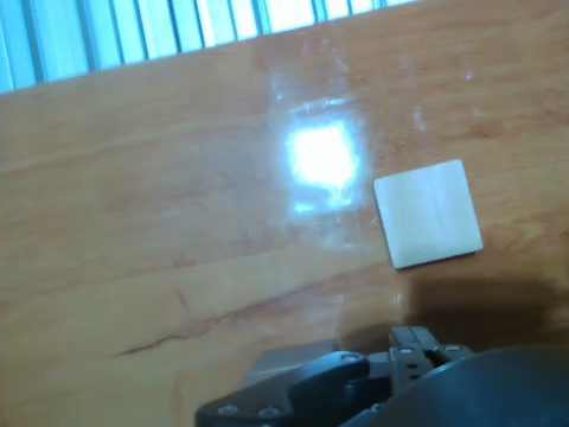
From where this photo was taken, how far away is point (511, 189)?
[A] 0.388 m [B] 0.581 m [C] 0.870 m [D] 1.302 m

[A] 0.388 m

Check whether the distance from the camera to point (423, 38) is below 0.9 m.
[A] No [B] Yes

[B] Yes

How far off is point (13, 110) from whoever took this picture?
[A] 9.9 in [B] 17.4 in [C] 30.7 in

[B] 17.4 in

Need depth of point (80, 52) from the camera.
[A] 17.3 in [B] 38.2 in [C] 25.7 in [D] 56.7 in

[A] 17.3 in

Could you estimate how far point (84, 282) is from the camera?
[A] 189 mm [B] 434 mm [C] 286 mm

[B] 434 mm

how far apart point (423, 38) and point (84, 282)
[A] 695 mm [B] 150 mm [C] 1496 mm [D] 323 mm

[D] 323 mm

